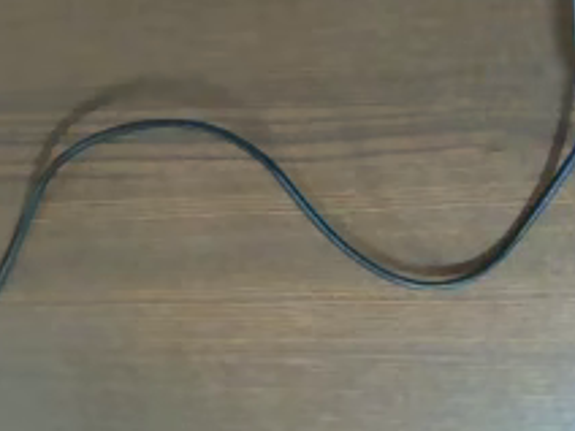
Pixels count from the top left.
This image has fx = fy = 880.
What's the straight distance from the surface at (359, 25) over to the surface at (98, 302), in centimeters?
Answer: 20.3 cm
Determine whether the surface at (543, 117) is positioned at a distance of less than 80 cm from the camera. Reply YES or NO.
Answer: YES
The surface at (196, 296) — depth, in centimeters?
Answer: 47.0 cm
Find the distance between the surface at (207, 158) and the camera. (Unit: centimeters)
Answer: 46.8 cm
What distance separates the surface at (451, 296) from the camera, in centimeters?
Answer: 45.4 cm
Could you estimate how far the surface at (98, 302) is from the camera, in centimeters?
Answer: 47.6 cm
Distance of the surface at (101, 63) from the lens, in centimeters?
Answer: 47.4 cm
Using depth, how far is the surface at (196, 296) from the surface at (451, 296), in centimeters?
Answer: 13.1 cm
